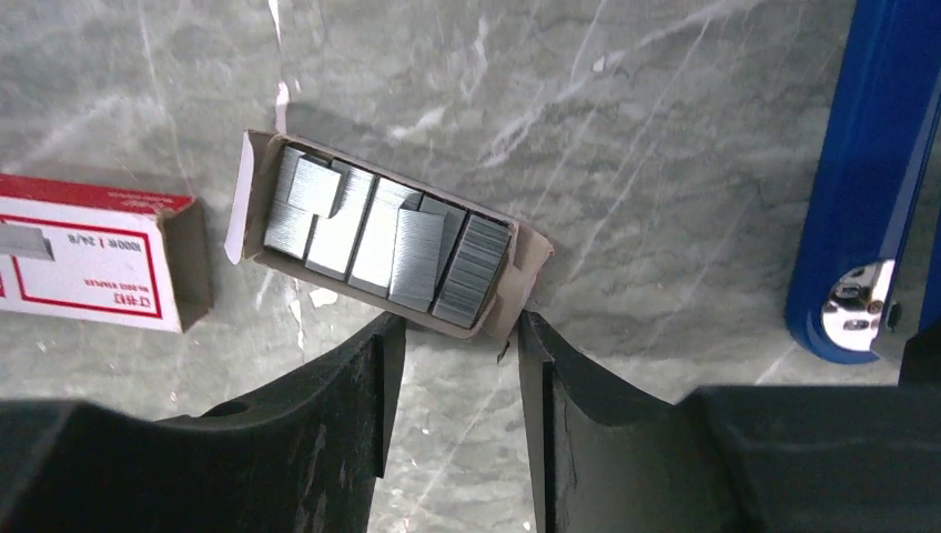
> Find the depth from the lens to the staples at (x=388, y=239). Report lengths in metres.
0.142 m
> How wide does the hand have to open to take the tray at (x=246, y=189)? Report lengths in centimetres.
4.0 cm
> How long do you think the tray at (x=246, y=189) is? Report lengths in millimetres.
87 mm
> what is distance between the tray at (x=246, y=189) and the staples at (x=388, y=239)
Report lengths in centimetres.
4.0 cm
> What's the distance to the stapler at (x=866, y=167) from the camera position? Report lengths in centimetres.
12.2 cm
